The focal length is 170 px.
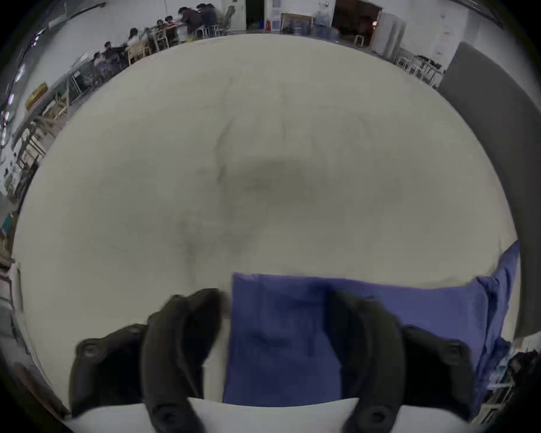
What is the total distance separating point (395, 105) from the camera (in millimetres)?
219

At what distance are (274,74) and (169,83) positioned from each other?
213 mm

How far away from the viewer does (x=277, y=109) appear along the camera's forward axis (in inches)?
7.31

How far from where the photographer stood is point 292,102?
0.19m

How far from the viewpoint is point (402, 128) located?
7.41 inches

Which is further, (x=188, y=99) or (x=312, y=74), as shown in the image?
(x=312, y=74)

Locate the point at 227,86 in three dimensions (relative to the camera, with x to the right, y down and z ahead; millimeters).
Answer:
(-66, -199, 202)

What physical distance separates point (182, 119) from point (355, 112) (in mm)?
241

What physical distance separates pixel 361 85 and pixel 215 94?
11.01 inches

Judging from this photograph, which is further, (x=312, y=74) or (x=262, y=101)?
(x=312, y=74)

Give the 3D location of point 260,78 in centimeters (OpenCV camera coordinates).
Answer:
(-1.6, -23.0, 21.7)

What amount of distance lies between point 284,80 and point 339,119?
4.66 inches

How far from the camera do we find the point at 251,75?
220 millimetres

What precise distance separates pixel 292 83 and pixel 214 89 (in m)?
0.12

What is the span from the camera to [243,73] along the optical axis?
22.5cm

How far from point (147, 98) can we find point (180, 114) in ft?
0.44

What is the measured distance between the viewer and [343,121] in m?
0.19

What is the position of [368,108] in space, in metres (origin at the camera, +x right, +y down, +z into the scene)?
(0.153, -0.168, 0.198)

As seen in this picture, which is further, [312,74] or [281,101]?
[312,74]

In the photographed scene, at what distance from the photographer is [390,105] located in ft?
0.70

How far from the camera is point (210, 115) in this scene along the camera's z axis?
7.17 inches
